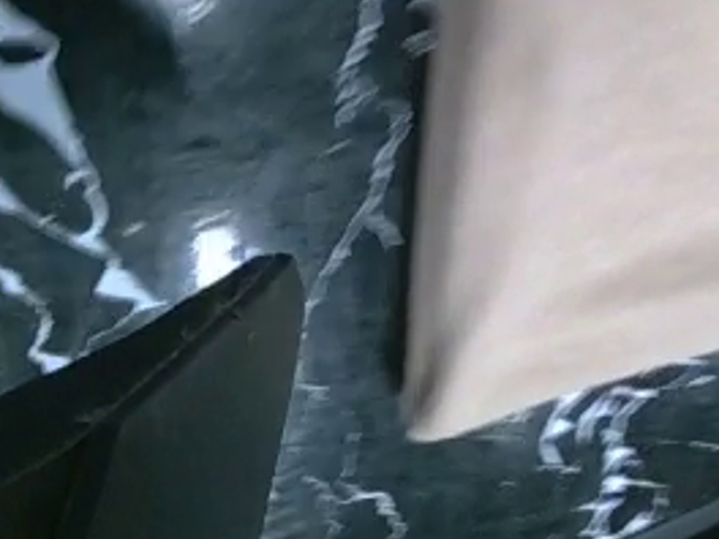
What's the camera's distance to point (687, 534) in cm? 35.1 centimetres
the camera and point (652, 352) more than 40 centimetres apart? no
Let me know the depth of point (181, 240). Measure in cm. 18.6 centimetres
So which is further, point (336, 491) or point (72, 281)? point (336, 491)
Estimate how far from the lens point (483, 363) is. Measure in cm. 22.7 centimetres
